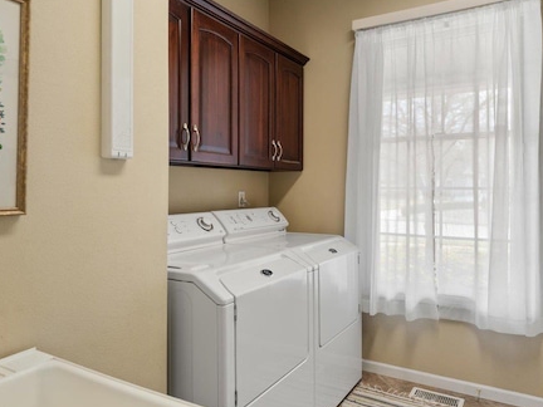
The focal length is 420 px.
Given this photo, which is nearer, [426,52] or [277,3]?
[426,52]

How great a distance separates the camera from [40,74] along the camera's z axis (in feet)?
4.01

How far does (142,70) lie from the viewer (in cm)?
151

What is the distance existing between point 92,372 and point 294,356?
1.17 meters

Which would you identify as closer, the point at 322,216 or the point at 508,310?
the point at 508,310

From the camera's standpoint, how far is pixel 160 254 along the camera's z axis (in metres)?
1.62

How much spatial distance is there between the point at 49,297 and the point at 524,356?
8.49ft

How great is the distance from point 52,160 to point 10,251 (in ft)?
0.92

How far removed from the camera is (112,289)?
144cm

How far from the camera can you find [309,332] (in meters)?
2.21

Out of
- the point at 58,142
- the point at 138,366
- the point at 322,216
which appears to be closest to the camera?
the point at 58,142

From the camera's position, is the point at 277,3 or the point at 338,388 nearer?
the point at 338,388

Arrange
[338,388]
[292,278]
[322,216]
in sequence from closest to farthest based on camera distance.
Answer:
[292,278], [338,388], [322,216]

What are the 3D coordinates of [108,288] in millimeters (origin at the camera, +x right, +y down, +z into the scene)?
(-540, 282, 1431)

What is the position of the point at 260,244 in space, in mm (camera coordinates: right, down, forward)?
(-60, 245, 2527)

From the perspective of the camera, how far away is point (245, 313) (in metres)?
1.72

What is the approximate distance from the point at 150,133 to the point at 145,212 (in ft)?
0.96

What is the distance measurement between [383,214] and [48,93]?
2.14 metres

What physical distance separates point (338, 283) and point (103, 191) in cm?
157

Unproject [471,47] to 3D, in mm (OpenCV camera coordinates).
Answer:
(1257, -980, 2512)

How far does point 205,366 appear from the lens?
1.67 m

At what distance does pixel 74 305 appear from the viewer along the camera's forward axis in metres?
1.33

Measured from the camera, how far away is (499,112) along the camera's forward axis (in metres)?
2.41
